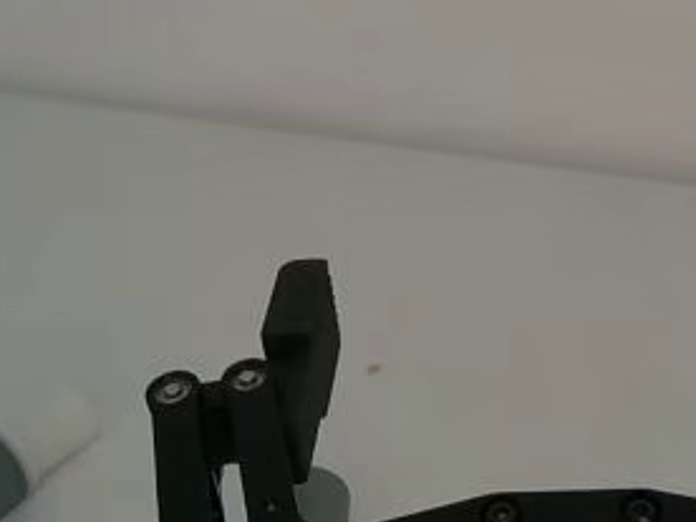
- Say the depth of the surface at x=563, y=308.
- I'd estimate 36.5 cm.
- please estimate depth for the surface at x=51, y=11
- That's 55.0 cm.
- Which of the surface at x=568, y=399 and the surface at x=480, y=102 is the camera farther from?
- The surface at x=480, y=102 is more distant.
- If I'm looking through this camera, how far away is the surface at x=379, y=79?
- I'd estimate 49.2 cm.
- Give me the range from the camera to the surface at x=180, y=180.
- Somewhere near 45.0 cm.
